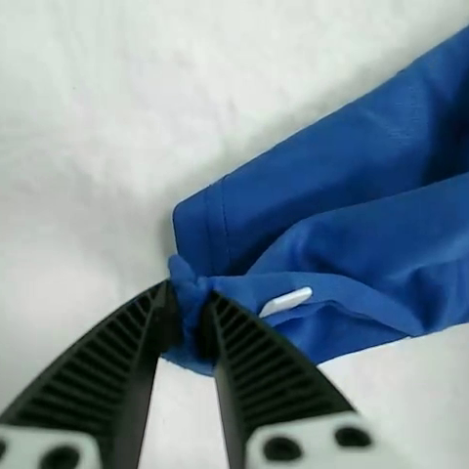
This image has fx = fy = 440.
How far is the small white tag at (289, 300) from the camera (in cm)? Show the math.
True size ≈ 1.8 cm
Opposite edges: (261, 311), (312, 292)
Apparent size = √((312 − 261)² + (311 − 292)²) = 54 px
Distance from the camera = focal length × true size ÷ apparent size = 440 × 1.8 ÷ 54 = 14.7 cm
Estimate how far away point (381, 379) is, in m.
0.19
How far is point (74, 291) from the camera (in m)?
0.19
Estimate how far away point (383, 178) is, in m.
0.16
